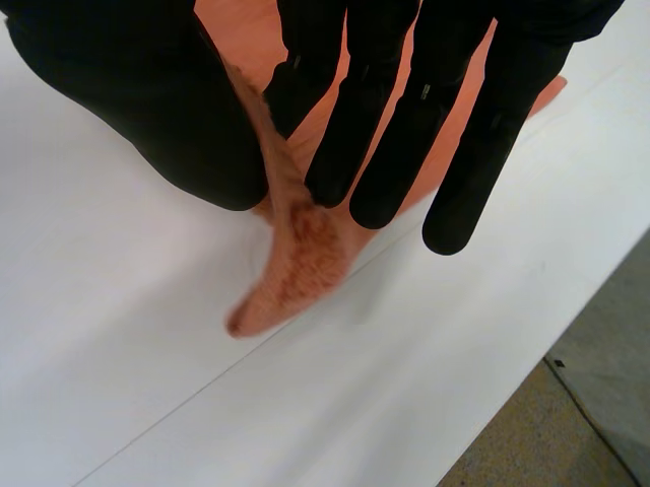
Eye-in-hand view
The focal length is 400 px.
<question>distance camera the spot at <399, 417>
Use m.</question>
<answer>approximately 0.237 m</answer>
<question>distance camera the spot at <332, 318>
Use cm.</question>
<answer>approximately 23.5 cm</answer>
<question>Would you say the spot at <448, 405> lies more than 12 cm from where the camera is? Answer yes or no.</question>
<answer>yes</answer>
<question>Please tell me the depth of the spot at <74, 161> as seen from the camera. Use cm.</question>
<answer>approximately 20.6 cm</answer>
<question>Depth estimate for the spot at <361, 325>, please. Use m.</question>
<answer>approximately 0.240 m</answer>
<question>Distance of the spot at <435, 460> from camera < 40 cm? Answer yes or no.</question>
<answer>yes</answer>
